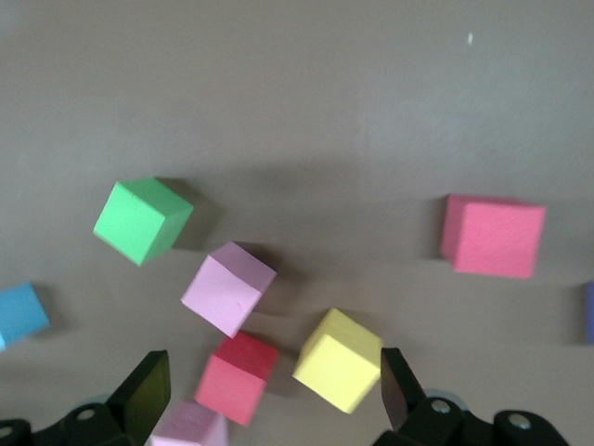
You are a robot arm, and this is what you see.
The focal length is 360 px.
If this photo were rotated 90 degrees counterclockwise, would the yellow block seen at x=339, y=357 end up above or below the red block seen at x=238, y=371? above
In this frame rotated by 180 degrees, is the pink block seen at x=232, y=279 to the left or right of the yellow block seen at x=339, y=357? right
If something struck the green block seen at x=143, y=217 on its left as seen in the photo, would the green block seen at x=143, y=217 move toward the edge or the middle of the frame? the middle
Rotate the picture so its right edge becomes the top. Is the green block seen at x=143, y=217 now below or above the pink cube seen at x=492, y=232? below
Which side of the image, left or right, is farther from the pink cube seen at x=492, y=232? left
